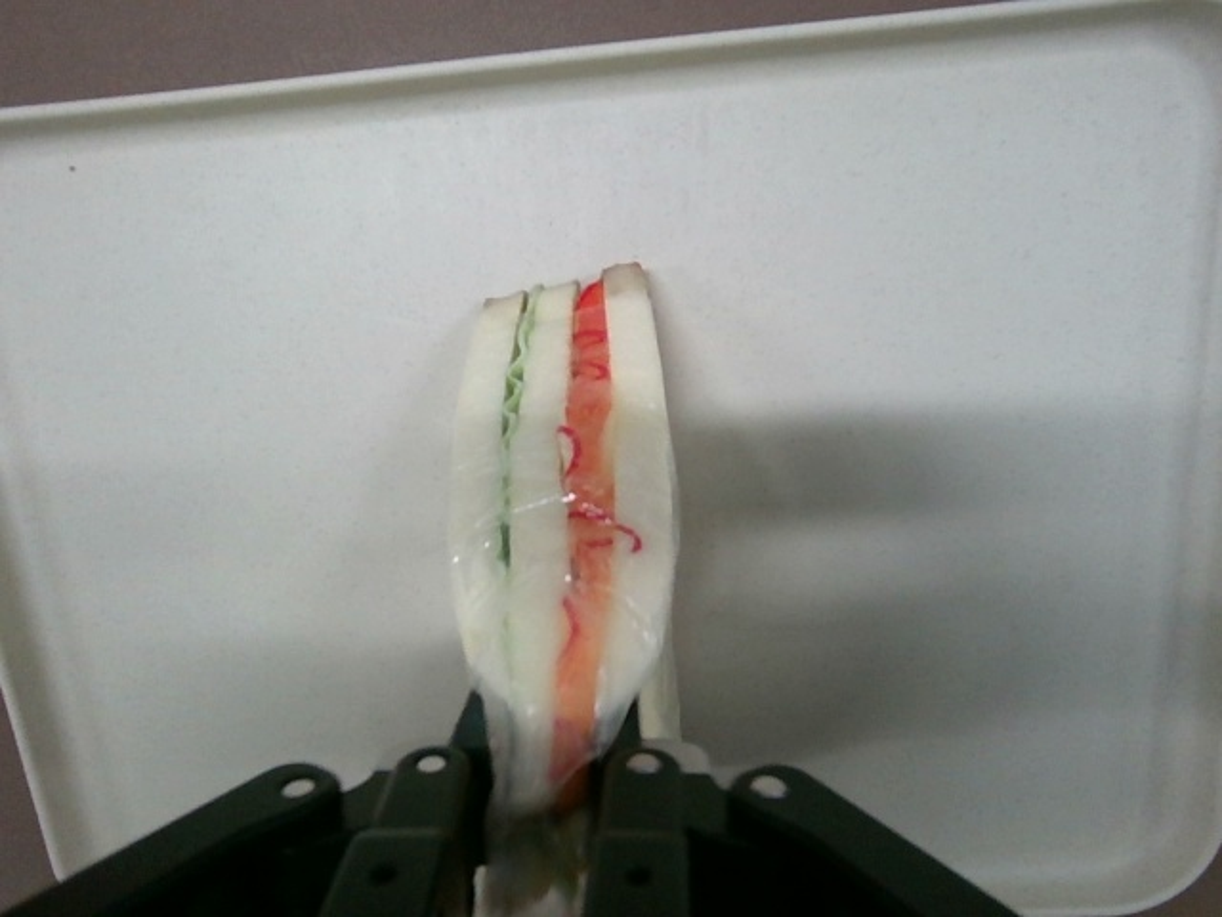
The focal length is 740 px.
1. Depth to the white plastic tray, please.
approx. 204 mm
